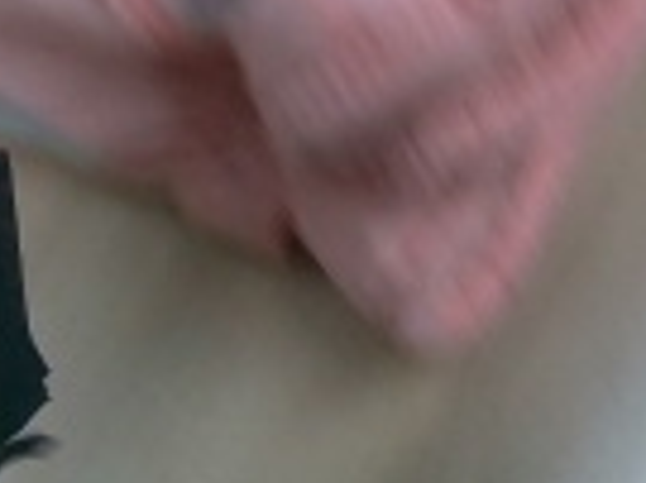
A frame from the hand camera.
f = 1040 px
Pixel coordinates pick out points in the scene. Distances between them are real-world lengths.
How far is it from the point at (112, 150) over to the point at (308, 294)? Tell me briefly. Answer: Straight line: 1.9 inches.
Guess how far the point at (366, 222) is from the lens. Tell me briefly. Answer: Close to 6.7 inches.
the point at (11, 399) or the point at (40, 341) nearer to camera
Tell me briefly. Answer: The point at (11, 399) is in front.
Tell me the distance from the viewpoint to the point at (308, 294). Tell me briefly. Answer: Estimated at 8.3 inches.
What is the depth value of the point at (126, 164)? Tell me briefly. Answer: Close to 8.2 inches.
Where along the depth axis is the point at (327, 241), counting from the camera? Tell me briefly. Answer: 7.0 inches.
